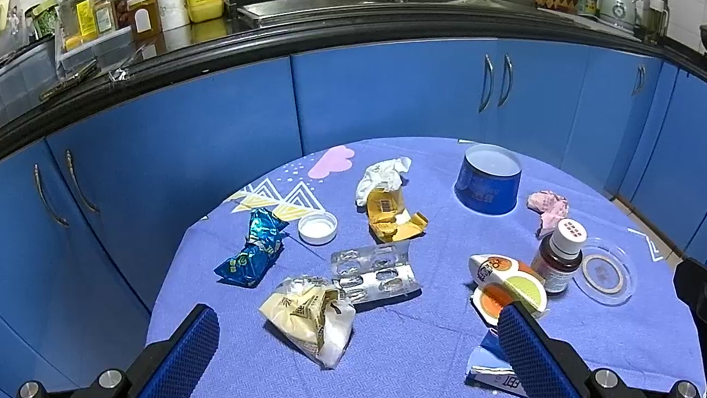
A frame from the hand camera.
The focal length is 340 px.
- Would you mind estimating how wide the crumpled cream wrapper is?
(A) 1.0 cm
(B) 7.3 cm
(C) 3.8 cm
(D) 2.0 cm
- B
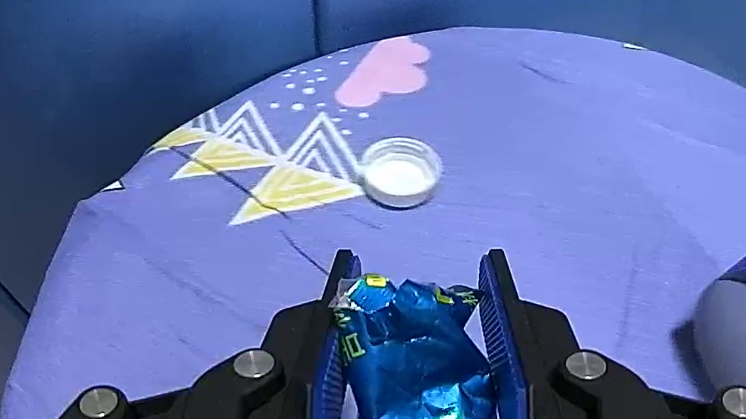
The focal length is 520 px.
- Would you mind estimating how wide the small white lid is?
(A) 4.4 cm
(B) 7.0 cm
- A
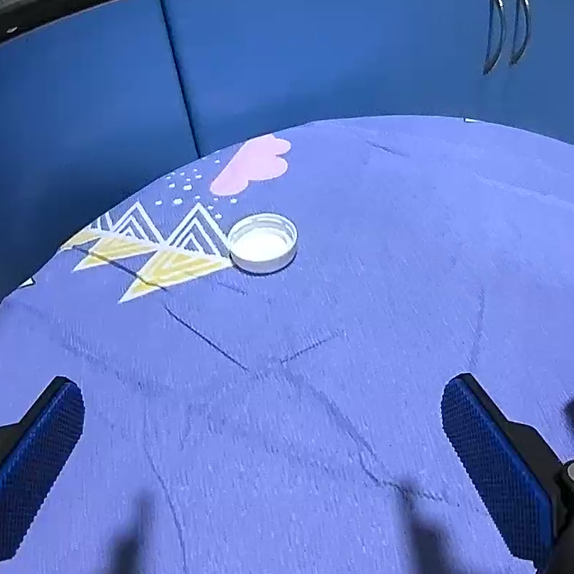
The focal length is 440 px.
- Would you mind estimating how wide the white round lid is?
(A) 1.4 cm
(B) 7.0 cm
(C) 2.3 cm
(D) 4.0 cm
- D
